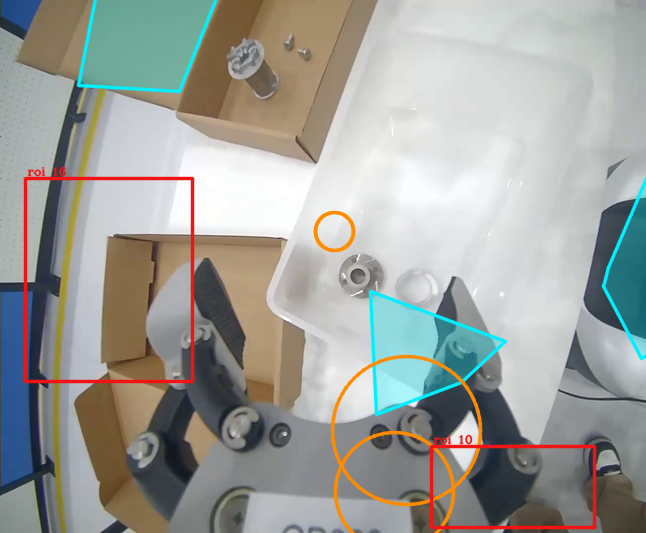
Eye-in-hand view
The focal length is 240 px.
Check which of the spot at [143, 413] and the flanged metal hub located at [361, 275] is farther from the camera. the spot at [143, 413]
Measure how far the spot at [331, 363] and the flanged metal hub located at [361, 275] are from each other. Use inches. 4.8 inches
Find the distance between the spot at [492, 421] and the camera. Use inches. 2.8 inches
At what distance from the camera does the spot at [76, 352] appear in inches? 49.6 inches
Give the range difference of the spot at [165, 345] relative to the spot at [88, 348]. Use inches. -45.0 inches
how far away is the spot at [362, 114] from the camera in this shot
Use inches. 12.4 inches
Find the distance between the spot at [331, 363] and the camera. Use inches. 12.3 inches
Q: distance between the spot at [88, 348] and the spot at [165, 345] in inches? 66.8 inches
